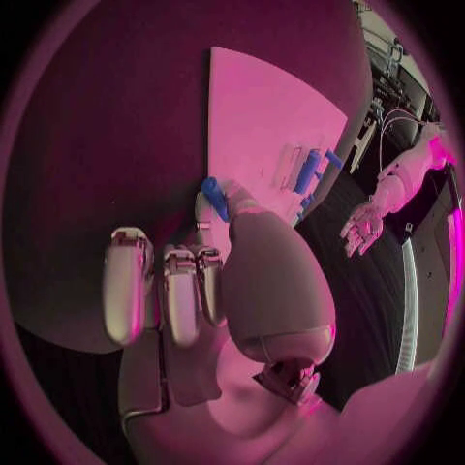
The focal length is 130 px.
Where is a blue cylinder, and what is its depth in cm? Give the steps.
Location: (309, 169)
Edge pixels: (297, 192), (317, 152)
Size in the image = sqrt((317 - 297)^2 + (192 - 152)^2) = 45 px
Actual size: about 6.2 cm
Depth = focal length * actual size / size in the image = 130 * 6.2 / 45 = 17.9 cm
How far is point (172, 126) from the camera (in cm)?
7.1
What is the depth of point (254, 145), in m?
0.118
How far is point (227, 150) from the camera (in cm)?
10.5
